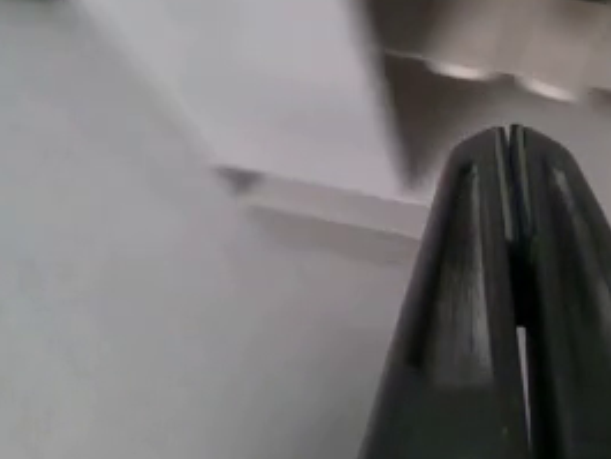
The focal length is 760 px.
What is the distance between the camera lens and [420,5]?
787 mm

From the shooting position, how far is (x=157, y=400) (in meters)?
1.154

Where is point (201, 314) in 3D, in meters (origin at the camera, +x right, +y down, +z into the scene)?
(-0.146, 0.124, 1.166)

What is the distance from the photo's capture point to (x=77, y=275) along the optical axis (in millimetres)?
1238

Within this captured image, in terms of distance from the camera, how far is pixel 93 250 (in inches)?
49.10

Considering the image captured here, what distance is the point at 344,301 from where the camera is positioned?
111.8 cm

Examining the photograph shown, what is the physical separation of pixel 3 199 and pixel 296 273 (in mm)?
510

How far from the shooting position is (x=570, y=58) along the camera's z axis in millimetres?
749

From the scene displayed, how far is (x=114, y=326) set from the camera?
1198 millimetres

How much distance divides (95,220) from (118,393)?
0.901 ft

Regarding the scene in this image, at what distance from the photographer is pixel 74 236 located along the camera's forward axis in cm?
126.3

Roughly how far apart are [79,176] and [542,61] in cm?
82.1

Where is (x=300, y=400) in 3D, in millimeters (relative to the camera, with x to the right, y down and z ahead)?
(-2, 241, 1097)
